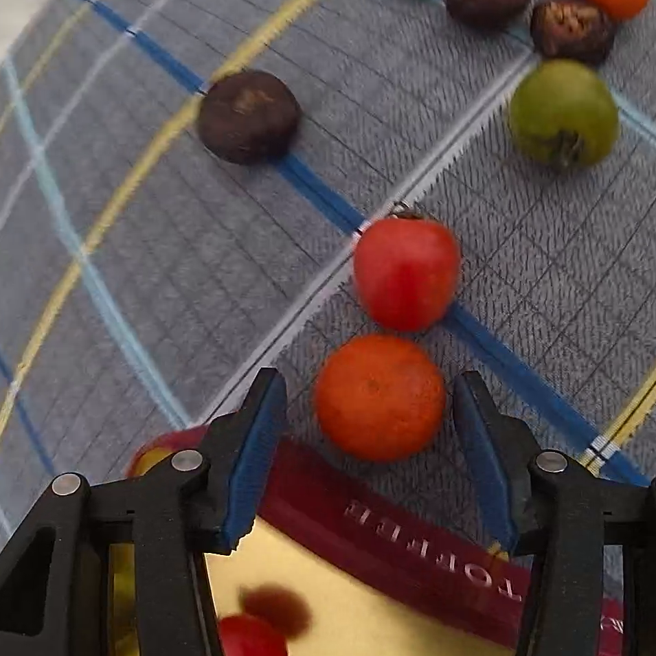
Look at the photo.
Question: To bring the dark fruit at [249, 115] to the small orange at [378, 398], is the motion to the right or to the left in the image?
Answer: Right

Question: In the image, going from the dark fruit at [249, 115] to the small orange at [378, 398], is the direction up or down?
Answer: Down

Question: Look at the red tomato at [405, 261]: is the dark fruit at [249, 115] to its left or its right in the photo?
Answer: Left

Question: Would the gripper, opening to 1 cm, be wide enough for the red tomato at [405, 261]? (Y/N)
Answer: N

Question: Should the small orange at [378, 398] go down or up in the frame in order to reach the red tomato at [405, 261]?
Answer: Up

